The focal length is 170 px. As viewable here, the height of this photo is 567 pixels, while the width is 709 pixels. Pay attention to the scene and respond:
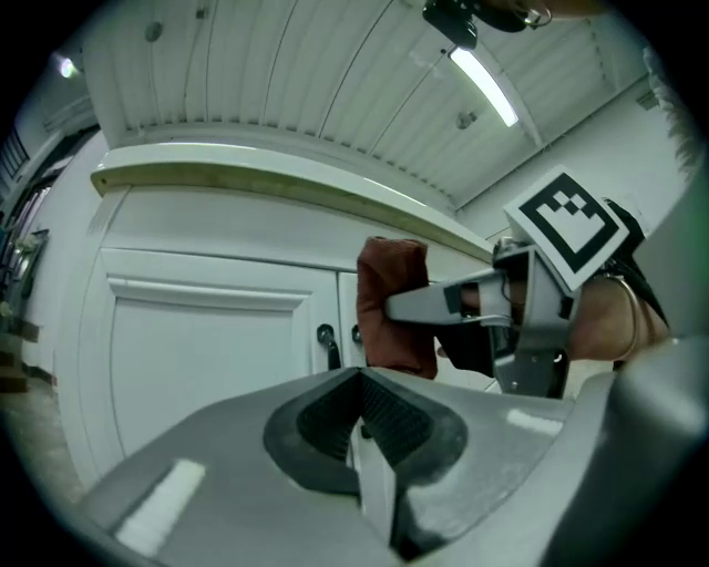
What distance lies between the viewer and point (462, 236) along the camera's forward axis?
32.8 cm

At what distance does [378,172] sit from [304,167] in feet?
7.633

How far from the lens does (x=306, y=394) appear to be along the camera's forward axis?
2.76 inches

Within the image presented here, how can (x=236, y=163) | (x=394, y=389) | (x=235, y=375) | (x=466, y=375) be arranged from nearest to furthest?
(x=394, y=389) < (x=235, y=375) < (x=236, y=163) < (x=466, y=375)

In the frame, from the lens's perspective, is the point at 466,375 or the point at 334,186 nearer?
the point at 334,186

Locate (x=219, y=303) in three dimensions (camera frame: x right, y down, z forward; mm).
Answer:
(-125, 18, 129)

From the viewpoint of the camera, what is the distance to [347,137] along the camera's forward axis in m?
1.725

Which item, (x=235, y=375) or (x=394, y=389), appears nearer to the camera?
(x=394, y=389)

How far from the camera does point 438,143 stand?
175.4 cm

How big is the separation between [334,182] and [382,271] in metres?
0.137

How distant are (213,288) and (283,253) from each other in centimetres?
7.8

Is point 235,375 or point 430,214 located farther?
point 430,214

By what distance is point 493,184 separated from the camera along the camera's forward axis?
2.178 m

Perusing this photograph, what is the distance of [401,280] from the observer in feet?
0.500

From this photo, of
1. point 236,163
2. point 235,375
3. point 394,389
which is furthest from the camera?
point 236,163

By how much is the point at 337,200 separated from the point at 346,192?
1.7cm

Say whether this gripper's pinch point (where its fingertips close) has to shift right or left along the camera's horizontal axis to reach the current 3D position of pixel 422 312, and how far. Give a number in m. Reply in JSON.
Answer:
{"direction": "right", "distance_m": 0.047}

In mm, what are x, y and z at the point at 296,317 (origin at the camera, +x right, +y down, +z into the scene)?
(-59, 33, 159)

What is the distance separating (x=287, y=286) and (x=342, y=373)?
0.104 metres

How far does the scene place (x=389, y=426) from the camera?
0.073 m

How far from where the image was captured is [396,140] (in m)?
1.761

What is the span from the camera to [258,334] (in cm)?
13.9

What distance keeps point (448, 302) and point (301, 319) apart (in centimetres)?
13.2

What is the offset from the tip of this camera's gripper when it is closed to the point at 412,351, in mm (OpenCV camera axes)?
(47, 11, 39)

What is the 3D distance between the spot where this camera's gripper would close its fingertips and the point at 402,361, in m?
0.053

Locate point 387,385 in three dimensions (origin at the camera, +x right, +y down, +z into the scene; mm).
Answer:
(17, 56, 82)

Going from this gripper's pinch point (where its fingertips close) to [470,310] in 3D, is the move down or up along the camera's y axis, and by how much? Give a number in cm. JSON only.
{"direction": "up", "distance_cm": 3.4}
